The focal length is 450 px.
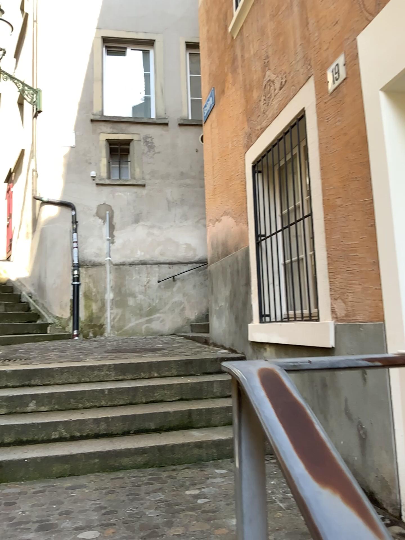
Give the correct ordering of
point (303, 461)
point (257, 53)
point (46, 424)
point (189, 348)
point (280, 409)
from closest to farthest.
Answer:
point (303, 461), point (280, 409), point (46, 424), point (257, 53), point (189, 348)

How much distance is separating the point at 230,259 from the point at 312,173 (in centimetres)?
184

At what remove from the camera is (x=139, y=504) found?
2396 millimetres

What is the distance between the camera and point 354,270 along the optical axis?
244 centimetres

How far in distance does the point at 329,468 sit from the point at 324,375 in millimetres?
2594

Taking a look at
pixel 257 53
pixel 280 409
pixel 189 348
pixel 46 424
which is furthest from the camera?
pixel 189 348

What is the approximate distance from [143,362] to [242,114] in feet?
7.97

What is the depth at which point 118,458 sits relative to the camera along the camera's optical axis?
301 centimetres

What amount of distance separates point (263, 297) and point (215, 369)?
82cm

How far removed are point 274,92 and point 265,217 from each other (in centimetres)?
107

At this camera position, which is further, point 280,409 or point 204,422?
point 204,422

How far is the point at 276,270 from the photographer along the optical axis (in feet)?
12.8

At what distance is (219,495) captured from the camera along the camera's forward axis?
2455 millimetres

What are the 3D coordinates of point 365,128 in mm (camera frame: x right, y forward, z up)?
(826, 2311, 715)

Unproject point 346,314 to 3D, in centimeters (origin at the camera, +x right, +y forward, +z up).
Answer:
(80, 253, -26)

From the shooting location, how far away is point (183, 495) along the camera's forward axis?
2480mm

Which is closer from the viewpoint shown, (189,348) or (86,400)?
(86,400)

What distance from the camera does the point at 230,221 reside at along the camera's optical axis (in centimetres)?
472

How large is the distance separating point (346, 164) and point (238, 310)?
2.09 meters

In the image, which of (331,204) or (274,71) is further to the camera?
(274,71)

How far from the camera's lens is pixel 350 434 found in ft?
8.19

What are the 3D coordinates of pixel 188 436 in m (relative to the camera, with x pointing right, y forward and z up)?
(-0.11, 3.17, -1.18)

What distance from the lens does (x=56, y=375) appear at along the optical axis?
3.84 metres
